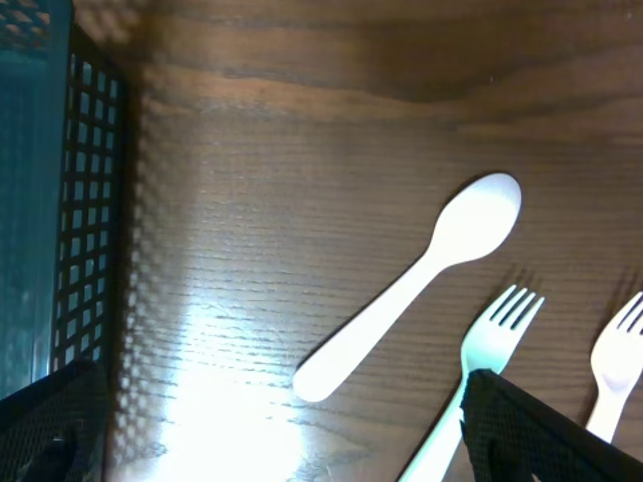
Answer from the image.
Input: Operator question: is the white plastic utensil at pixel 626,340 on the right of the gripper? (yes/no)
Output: Yes
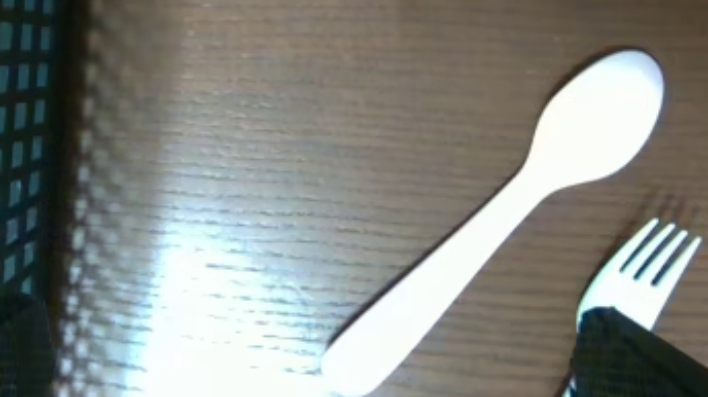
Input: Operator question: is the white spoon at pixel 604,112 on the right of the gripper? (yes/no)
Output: Yes
